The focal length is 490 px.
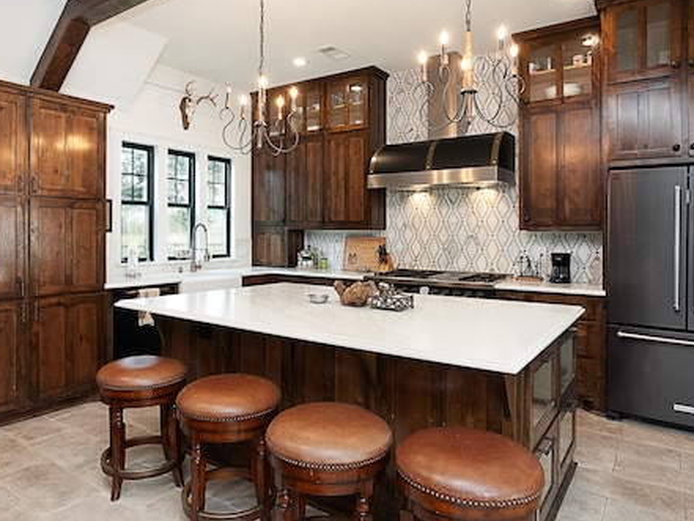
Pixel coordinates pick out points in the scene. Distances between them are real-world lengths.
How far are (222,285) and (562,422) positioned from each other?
3.47 metres

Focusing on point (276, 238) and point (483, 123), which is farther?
point (276, 238)

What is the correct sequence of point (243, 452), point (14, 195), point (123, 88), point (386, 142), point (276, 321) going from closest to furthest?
point (276, 321)
point (243, 452)
point (14, 195)
point (123, 88)
point (386, 142)

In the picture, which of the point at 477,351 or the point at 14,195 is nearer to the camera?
the point at 477,351

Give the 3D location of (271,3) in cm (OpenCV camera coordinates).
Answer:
(-59, -200, 374)

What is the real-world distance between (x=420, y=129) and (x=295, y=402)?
3656 millimetres

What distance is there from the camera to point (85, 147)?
3.95 metres

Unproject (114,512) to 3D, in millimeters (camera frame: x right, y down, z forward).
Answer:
(-1184, 1274, 2474)

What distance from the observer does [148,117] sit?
5.01 metres

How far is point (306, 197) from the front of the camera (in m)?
5.83

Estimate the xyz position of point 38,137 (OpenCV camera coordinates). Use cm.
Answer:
(-239, -95, 362)

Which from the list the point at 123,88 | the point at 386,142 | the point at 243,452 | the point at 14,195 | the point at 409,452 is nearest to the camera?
the point at 409,452

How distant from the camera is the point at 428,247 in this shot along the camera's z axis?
17.7 ft

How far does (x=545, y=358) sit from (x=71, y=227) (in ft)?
11.7

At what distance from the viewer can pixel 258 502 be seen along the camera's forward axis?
2357 mm

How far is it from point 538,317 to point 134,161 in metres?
4.26

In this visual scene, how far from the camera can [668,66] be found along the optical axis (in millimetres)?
3736

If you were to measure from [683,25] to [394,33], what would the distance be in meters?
2.14

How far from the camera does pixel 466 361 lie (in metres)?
1.68

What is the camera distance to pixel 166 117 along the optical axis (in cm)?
519

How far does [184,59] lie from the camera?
4914 millimetres

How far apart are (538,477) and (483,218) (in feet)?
12.2

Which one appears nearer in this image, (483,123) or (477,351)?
(477,351)
